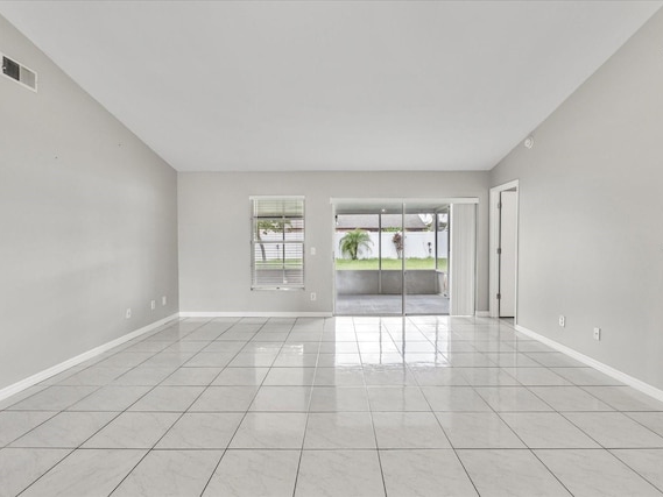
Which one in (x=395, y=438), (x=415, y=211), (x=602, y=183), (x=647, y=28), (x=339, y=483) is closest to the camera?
(x=339, y=483)

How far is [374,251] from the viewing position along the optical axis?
9.38 metres

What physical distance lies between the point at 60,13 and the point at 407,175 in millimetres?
4890

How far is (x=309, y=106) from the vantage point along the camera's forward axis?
14.4 feet

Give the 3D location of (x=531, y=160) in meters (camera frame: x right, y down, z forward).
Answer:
(2.74, -1.21, 5.01)

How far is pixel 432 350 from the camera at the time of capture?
4400 millimetres

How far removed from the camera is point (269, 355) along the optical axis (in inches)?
166

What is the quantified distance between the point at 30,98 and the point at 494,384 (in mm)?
4986

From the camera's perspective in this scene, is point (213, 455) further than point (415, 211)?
No

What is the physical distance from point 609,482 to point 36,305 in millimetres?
4536

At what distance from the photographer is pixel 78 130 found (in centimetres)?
401

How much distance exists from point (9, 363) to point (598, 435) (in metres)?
4.58

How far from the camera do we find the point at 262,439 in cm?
240

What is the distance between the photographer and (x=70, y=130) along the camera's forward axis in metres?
3.89

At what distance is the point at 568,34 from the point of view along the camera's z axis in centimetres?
321

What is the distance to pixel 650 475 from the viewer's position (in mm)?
2014

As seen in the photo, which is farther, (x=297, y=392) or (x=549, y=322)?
(x=549, y=322)

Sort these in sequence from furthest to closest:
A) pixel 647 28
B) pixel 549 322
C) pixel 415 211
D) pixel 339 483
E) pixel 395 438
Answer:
pixel 415 211 → pixel 549 322 → pixel 647 28 → pixel 395 438 → pixel 339 483

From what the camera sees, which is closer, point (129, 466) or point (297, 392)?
point (129, 466)

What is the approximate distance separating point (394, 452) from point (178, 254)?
527 centimetres

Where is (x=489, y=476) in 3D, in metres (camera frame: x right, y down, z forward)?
(0.87, 1.25, 2.01)

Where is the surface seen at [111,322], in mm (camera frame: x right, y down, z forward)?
(-2747, 931, 4591)

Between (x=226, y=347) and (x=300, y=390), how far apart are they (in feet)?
5.64
